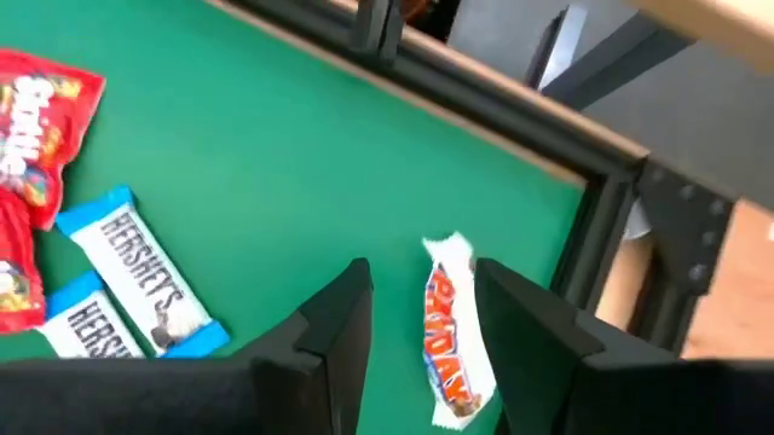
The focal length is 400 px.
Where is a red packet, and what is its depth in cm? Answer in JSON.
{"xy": [22, 302], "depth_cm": 17.9}
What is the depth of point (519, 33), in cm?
21.8
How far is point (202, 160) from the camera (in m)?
0.202
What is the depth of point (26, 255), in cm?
18.2
